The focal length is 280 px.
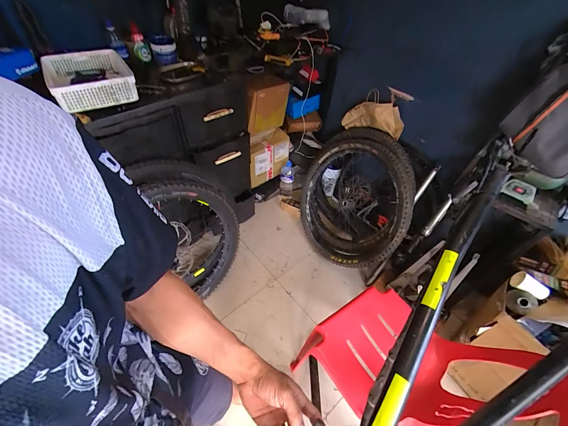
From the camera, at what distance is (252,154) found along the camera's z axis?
4.861 feet

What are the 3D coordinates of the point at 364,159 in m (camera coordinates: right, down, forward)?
(0.400, -0.264, 1.391)

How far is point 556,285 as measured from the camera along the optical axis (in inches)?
37.83

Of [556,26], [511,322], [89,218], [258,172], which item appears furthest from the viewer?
[258,172]

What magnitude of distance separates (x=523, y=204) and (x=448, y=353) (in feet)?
1.90

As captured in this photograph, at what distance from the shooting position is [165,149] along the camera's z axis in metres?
1.08

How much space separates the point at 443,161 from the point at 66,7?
1.56 m

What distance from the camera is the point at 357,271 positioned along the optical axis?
1.54 meters

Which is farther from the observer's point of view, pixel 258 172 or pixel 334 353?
pixel 258 172

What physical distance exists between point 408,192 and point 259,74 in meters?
0.80

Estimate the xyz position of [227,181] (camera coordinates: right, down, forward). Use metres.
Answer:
(-0.278, -0.155, 1.379)

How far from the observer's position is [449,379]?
122.7 centimetres

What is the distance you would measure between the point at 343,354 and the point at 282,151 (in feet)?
3.50

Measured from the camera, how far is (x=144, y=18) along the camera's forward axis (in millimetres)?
1065

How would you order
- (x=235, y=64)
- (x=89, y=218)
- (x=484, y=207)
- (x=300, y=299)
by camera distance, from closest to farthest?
(x=89, y=218), (x=484, y=207), (x=235, y=64), (x=300, y=299)

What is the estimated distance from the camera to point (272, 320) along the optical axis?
1386 mm

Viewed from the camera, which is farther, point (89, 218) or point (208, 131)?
point (208, 131)

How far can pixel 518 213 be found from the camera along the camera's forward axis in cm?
96.1

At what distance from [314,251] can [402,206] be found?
1.758 ft

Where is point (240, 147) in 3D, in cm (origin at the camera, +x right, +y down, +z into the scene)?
(-20.7, -31.2, 133.5)

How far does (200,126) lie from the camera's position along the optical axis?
1.16 meters

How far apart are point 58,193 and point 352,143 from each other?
130.7 centimetres

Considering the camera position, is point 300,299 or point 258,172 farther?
point 258,172
